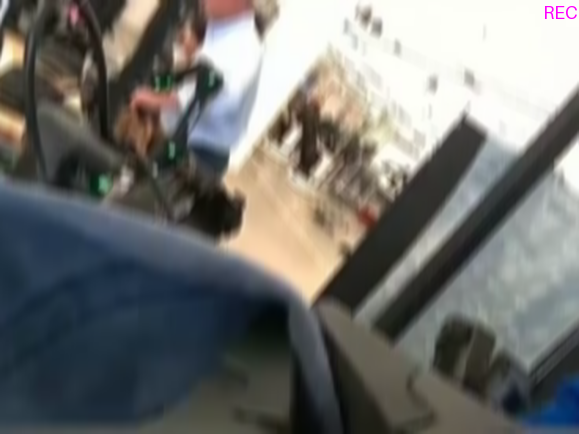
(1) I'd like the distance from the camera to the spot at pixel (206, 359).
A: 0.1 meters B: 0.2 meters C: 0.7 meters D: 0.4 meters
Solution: A
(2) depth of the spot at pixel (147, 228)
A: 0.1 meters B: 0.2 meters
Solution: A
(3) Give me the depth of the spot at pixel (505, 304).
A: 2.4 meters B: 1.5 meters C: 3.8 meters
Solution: A
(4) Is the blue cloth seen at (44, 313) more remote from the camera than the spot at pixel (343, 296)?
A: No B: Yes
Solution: A
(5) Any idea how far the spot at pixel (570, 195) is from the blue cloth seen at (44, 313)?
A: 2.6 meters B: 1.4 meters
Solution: A
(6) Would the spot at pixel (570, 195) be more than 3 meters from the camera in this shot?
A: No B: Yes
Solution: A
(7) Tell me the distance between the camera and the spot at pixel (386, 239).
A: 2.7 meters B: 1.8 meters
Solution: A
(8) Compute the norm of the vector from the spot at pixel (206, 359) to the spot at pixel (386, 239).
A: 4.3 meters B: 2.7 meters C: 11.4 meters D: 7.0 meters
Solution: B
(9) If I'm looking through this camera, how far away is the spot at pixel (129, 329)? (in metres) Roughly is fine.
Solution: 0.1 meters.
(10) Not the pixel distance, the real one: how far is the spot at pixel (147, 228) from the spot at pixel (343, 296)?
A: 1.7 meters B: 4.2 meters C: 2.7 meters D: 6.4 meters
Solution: C
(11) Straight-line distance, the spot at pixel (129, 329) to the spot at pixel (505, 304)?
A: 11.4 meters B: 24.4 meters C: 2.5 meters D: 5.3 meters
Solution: C
